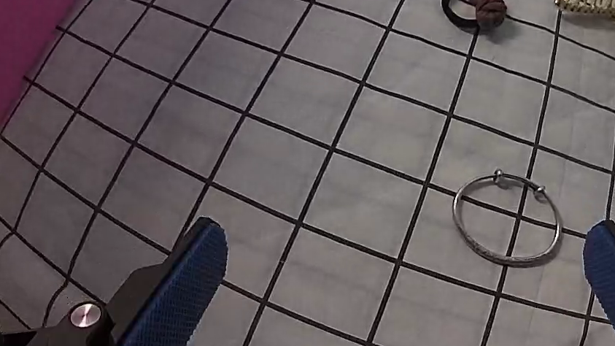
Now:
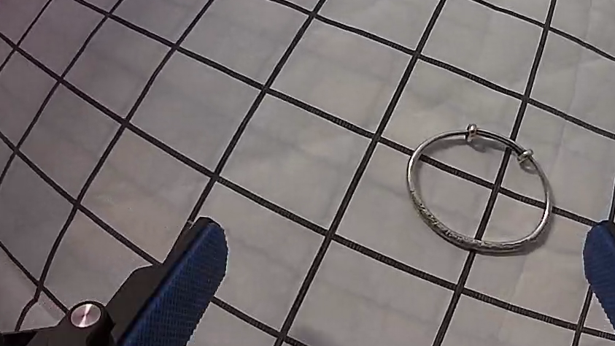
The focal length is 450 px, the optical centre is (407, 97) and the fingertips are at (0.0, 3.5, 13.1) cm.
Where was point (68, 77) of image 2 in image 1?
[142, 140]
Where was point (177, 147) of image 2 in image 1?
[262, 201]
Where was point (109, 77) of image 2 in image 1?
[184, 140]
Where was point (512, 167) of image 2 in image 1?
[530, 200]
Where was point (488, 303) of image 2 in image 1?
[520, 303]
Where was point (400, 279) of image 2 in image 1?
[454, 291]
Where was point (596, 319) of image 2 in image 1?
[599, 311]
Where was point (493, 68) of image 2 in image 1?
[510, 122]
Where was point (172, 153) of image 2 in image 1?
[258, 206]
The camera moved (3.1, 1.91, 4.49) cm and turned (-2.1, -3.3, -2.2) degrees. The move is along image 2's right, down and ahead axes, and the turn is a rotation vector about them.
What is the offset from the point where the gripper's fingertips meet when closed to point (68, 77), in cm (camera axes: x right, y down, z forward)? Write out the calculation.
Match in image 1: (142, 140)
Lens distortion: too large to triangulate
Depth by eye ≈ 16.2 cm
Right of the camera ≈ -15.4 cm
Down from the camera ≈ -0.9 cm
Offset = (right, down, depth) - fingertips = (-15.4, -0.9, 16.2) - (0.0, 3.5, 13.1) = (-15.4, -4.4, 3.1) cm
Between the fingers? no
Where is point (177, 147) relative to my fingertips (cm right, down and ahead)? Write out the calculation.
Match in image 1: (262, 201)
Lens distortion: too large to triangulate
Depth by eye ≈ 15.5 cm
Right of the camera ≈ -8.8 cm
Down from the camera ≈ 1.9 cm
Offset = (right, down, depth) - fingertips = (-8.8, 1.9, 15.5) - (0.0, 3.5, 13.1) = (-8.8, -1.6, 2.4) cm
Between the fingers? no
